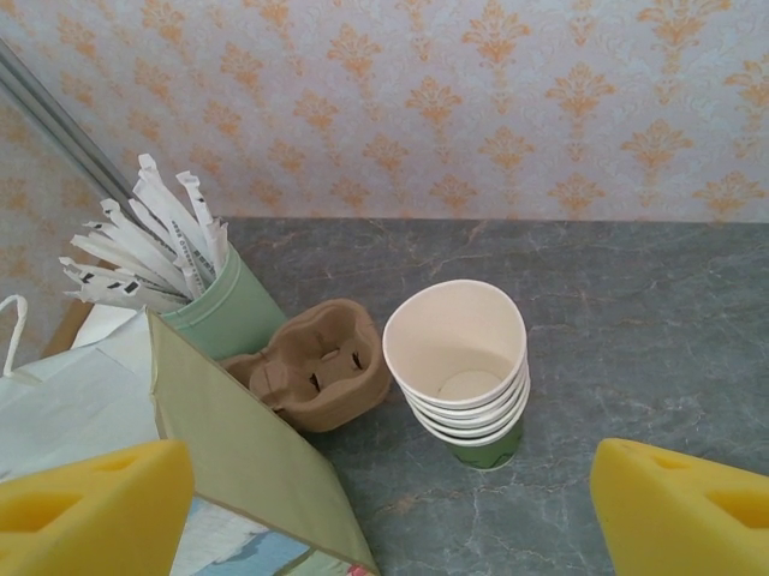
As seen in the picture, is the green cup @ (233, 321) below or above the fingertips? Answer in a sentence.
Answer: The green cup @ (233, 321) appears above the fingertips in the picture.
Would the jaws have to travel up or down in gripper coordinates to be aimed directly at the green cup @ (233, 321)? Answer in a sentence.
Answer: In the gripper frame, the vertical direction toward the green cup @ (233, 321) is down.
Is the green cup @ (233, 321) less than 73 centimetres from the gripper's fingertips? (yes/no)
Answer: yes
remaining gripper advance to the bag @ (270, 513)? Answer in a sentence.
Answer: In the pointing direction, the distance still to close between the jaws and the bag @ (270, 513) is 98 millimetres.
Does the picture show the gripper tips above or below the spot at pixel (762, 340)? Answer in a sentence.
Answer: The gripper tips appear below the spot at pixel (762, 340) in the picture.
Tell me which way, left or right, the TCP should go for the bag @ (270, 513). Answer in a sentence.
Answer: With the gripper as reference, the bag @ (270, 513) sits to the left.
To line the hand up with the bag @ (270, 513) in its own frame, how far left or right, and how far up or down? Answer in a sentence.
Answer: The sideways and vertical offset from the gripper's axis to the bag @ (270, 513) is 62 millimetres to the left and 142 millimetres down.
